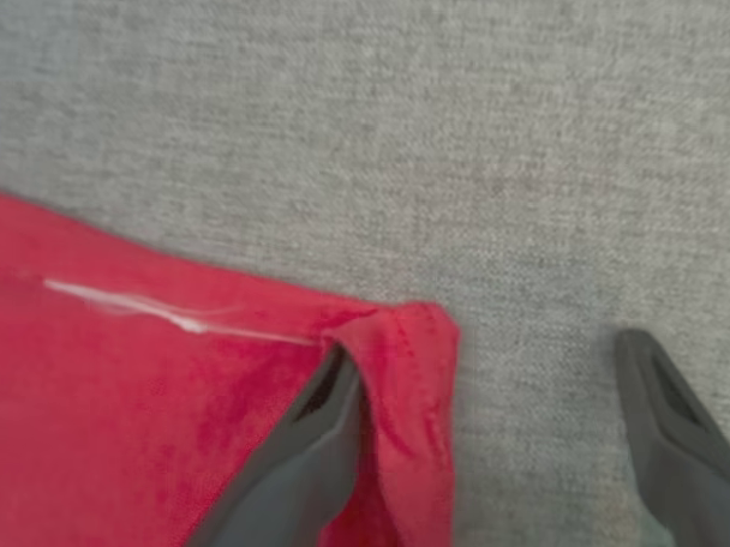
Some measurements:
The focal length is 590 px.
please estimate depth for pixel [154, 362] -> About 10.9 cm.
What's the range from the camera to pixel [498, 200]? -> I'd estimate 9.6 cm.
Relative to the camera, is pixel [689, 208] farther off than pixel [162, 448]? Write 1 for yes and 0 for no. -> 0
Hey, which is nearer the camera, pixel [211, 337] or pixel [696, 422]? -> Pixel [696, 422], by the look of it.
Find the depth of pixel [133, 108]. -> Approximately 11.4 cm.
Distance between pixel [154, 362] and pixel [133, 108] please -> approx 4.5 cm
